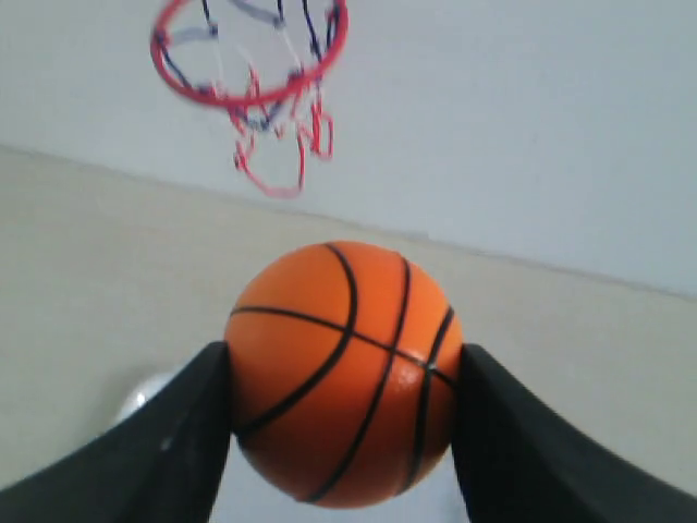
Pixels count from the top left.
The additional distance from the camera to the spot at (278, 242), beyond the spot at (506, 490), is 0.41 m.
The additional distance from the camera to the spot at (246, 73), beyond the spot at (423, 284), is 0.24 m.
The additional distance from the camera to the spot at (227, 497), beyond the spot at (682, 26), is 0.07 m.
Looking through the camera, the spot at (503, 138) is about 0.37 m away.
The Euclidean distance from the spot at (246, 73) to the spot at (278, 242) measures 0.17 m.
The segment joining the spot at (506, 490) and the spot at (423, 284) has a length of 0.04 m.
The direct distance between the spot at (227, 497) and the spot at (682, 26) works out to 0.38 m.
